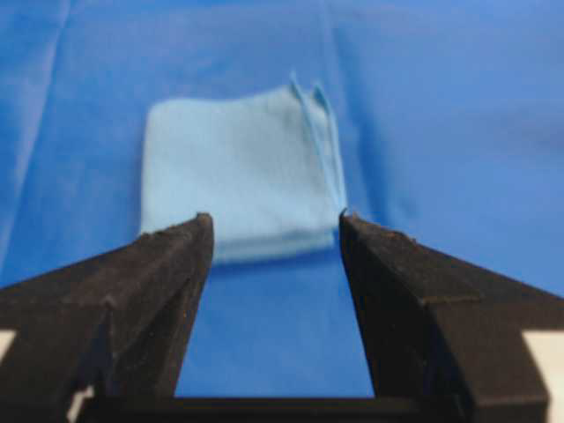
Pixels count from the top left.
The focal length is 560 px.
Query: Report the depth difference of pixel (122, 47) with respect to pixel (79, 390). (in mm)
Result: 434mm
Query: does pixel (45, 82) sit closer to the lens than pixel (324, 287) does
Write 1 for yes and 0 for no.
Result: 0
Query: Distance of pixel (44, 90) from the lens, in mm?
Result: 496mm
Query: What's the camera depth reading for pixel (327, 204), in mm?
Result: 384mm
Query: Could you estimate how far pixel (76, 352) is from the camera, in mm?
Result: 89mm
